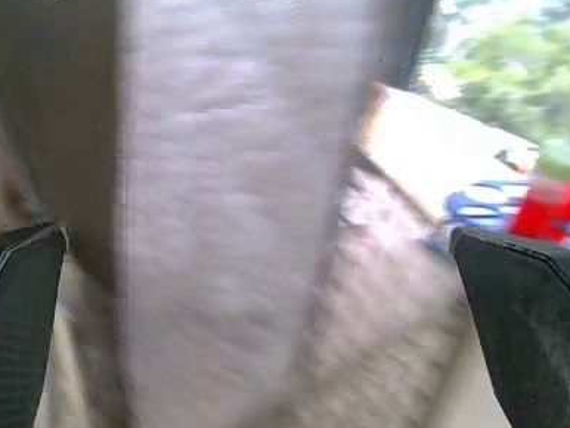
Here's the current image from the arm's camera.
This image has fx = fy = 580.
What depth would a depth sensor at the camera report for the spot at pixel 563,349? 7.7 cm
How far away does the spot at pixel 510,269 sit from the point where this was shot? 9.1 cm
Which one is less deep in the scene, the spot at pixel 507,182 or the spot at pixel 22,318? the spot at pixel 22,318
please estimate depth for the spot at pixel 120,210 8.4 cm
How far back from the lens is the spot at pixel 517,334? 8.8 cm
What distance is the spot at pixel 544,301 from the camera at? 8.2 cm
